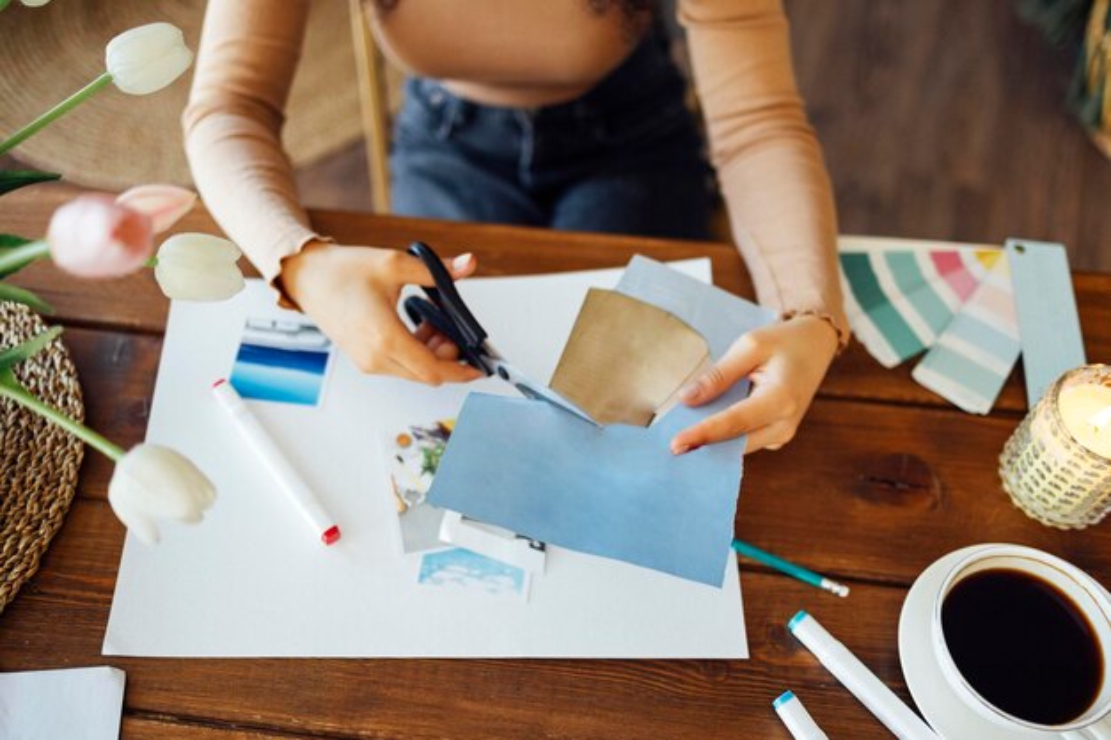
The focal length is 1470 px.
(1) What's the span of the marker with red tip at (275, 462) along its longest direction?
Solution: Best guess, 140mm.
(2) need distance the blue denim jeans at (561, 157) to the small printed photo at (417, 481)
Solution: The distance is about 499mm.
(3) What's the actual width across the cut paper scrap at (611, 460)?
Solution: It measures about 221mm.
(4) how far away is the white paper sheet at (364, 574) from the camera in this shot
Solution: The camera is 999mm from the white paper sheet at (364, 574).
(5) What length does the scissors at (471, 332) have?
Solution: Best guess, 181mm.
